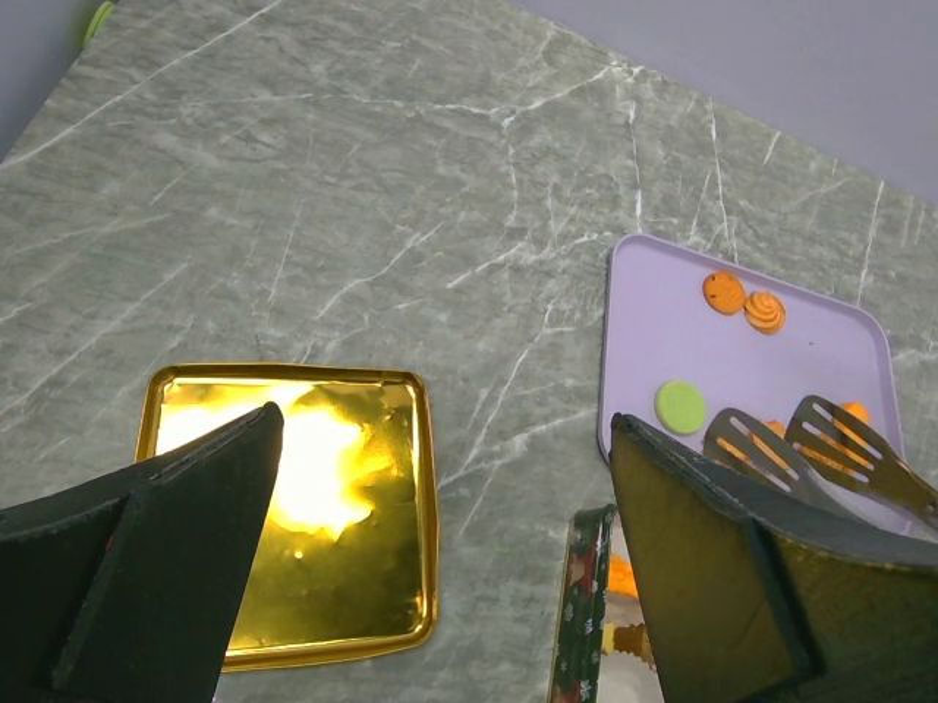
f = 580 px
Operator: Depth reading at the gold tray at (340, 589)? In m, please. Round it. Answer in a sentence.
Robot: The gold tray at (340, 589) sits about 0.35 m away.
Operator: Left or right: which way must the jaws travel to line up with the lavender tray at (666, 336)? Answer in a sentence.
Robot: That's right.
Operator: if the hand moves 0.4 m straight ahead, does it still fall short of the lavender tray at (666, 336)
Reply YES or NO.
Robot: NO
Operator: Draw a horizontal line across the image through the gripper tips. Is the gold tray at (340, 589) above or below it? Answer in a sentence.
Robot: In the image, the gold tray at (340, 589) is below the gripper tips.
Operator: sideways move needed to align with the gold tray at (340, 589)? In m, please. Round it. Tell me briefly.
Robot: Best guess: 0.07 m left.
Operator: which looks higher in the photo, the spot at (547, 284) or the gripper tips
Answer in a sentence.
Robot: The spot at (547, 284) is higher in the photo.
